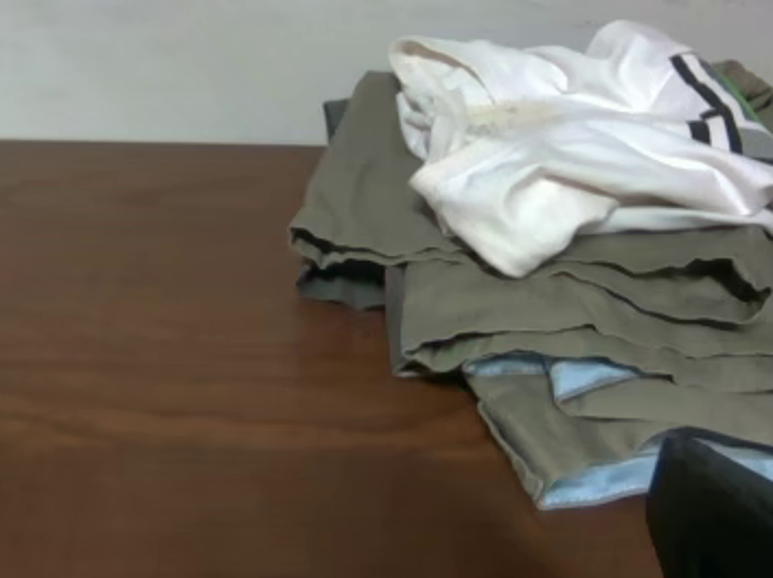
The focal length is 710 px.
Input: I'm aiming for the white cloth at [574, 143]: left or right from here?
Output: right
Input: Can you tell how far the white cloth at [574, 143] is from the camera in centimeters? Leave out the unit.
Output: 35.8
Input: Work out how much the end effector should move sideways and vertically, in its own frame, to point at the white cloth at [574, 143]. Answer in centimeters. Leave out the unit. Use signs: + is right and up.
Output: [14.0, -3.3]
